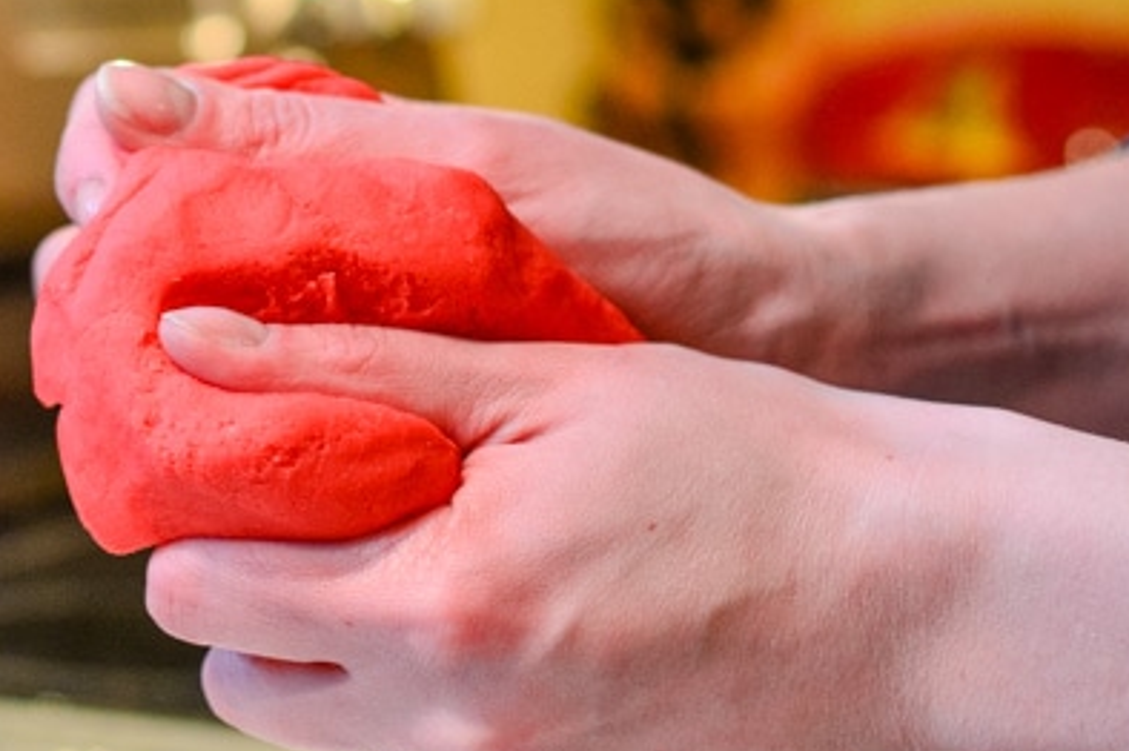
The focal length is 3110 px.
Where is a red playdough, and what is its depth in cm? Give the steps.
Location: (279, 273)
Endpoints: (61, 417), (548, 250)
Span in the image = √((548 − 61)² + (417 − 250)²) = 515 px
Physical span ≈ 8.7 cm
Depth = focal length × physical span / span in the image = 3110 × 8.7 / 515 = 52.5 cm
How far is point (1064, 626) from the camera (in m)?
0.518
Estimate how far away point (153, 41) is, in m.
0.997
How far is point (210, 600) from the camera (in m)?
0.518
